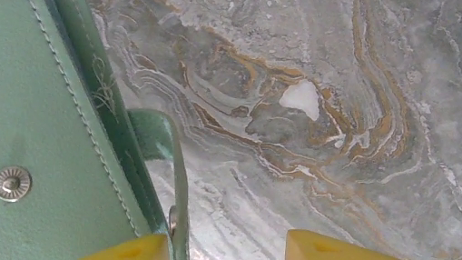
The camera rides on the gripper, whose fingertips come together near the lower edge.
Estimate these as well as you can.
For the metal snap seen at [11, 182], what's the left/right correction for the gripper in cm? -> 6 centimeters left.
Estimate depth: the metal snap seen at [11, 182]. Answer in cm. -> 9 centimeters.
